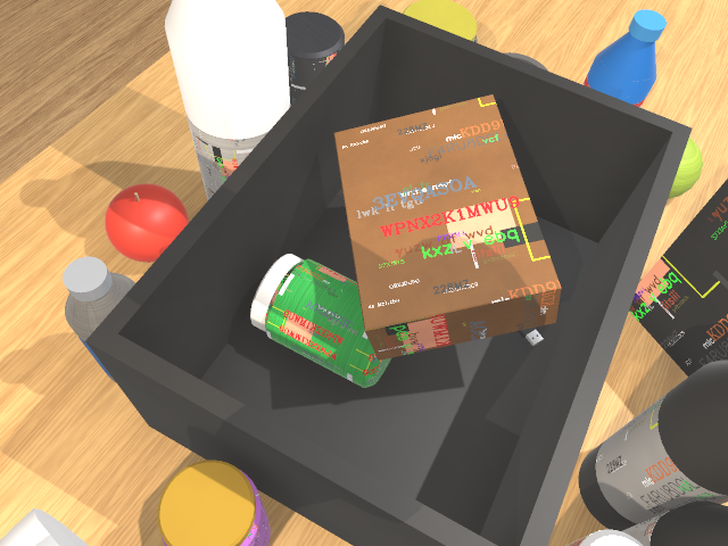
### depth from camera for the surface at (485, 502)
20.4 inches

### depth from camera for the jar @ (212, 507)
15.8 inches

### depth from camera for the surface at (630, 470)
17.5 inches

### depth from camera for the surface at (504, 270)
17.7 inches

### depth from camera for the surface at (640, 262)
17.7 inches

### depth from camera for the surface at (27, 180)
26.3 inches

